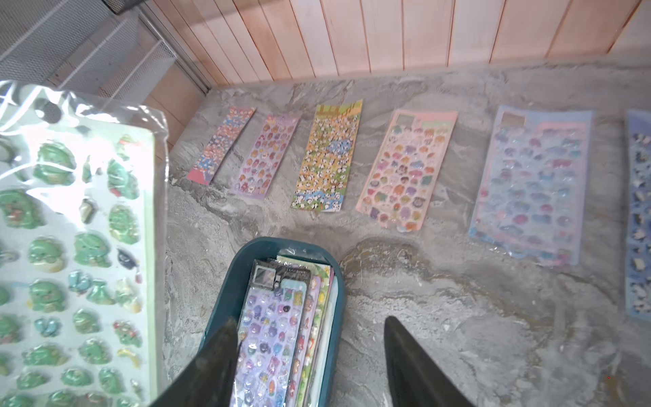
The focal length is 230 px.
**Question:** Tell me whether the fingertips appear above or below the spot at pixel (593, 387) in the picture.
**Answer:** The fingertips appear above the spot at pixel (593, 387) in the picture.

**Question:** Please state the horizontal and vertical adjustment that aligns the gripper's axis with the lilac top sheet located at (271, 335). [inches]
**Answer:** You'd move 2.2 inches left and 7.7 inches down.

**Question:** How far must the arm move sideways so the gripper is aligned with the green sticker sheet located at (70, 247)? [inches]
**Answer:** 5.3 inches left.

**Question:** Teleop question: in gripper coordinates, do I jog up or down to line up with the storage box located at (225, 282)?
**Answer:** It's down in the gripper's frame.

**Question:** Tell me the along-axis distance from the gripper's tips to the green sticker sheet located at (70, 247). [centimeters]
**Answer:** 3.9 centimeters forward.

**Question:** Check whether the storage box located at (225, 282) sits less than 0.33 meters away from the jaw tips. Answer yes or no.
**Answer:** yes

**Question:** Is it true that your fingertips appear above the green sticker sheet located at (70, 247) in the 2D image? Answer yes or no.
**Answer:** No.

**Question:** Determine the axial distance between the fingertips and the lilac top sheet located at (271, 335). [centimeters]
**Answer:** The lilac top sheet located at (271, 335): 13.3 centimeters.

